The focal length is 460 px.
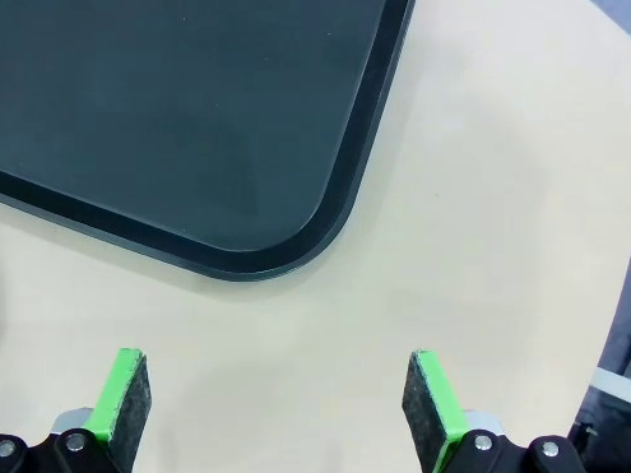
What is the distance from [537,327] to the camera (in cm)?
29.0

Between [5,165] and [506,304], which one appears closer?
[5,165]

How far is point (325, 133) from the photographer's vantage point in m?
0.247

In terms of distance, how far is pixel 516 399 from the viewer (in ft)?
0.950

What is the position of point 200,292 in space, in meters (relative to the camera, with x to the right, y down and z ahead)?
(-0.060, 0.030, 0.238)

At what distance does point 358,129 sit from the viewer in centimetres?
24.7

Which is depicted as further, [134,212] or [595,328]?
[595,328]

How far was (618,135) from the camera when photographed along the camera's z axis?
0.305 m

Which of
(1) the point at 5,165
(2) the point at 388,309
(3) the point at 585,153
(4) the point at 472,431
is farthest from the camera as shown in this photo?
(3) the point at 585,153

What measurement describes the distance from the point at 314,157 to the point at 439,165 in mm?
77

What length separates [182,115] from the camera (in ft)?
0.749

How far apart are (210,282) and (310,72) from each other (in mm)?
126

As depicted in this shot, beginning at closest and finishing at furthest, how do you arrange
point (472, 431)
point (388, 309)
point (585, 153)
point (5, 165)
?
point (472, 431), point (5, 165), point (388, 309), point (585, 153)

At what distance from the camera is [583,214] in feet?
0.973

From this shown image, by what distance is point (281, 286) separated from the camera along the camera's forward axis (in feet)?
0.812

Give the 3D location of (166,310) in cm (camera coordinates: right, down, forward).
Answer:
(-7.8, 4.0, 23.3)

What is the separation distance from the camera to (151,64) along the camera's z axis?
222 millimetres

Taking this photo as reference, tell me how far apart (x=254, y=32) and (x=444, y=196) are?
0.474 feet

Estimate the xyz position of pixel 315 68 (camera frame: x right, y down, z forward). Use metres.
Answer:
(0.001, -0.093, 0.244)

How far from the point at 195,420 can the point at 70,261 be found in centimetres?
11.1

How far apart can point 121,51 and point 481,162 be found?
0.722 feet

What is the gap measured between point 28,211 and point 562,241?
1.085 ft

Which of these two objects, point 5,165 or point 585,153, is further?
point 585,153
